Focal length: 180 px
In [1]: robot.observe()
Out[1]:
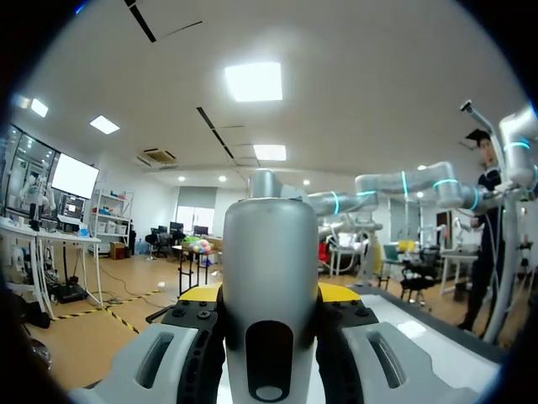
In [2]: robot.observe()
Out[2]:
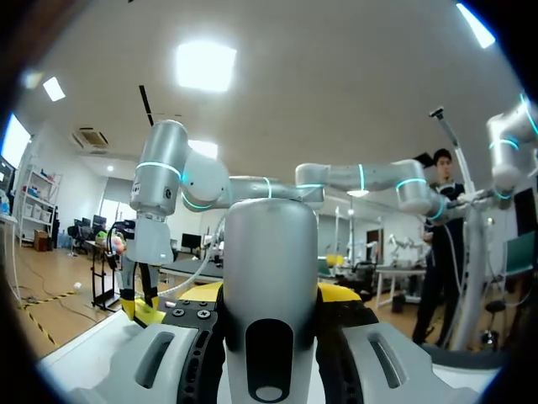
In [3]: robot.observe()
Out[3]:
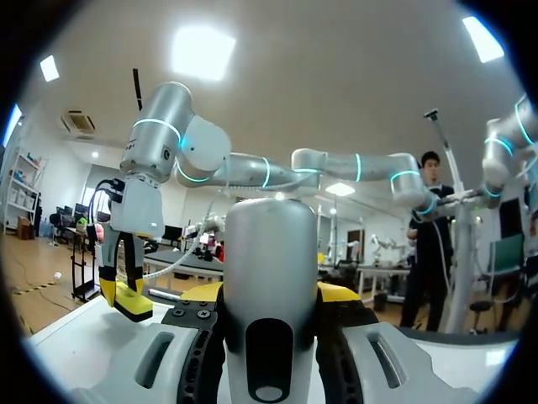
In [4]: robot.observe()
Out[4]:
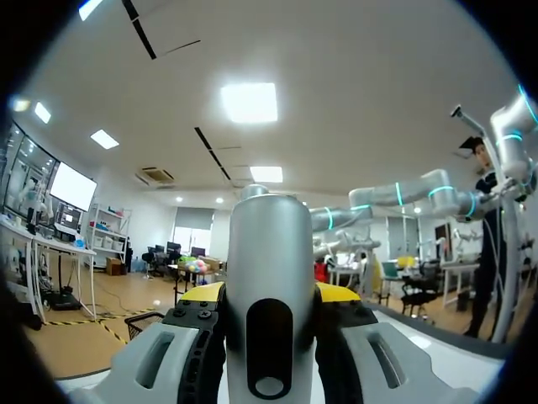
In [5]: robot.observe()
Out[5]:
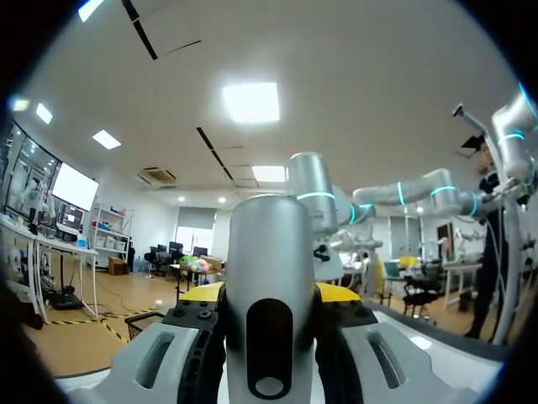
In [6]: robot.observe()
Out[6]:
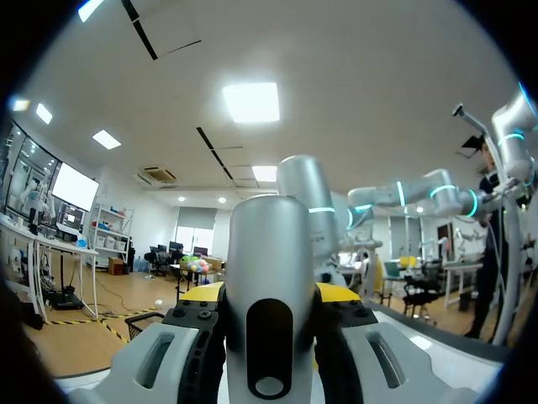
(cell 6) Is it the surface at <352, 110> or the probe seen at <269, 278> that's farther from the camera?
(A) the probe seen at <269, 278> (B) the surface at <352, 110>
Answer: B
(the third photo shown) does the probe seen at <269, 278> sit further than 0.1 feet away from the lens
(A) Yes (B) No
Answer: A
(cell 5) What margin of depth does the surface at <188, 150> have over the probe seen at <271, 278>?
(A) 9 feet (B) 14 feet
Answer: A
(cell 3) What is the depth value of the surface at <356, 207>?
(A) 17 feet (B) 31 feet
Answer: A
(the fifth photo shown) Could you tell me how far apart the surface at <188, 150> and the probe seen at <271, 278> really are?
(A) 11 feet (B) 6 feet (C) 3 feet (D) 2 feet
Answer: A
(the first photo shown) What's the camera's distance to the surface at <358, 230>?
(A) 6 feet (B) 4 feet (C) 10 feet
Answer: A
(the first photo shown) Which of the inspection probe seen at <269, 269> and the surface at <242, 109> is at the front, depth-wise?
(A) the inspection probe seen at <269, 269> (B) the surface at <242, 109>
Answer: A
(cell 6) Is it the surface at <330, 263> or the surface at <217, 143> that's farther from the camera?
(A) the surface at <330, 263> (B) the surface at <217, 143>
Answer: B
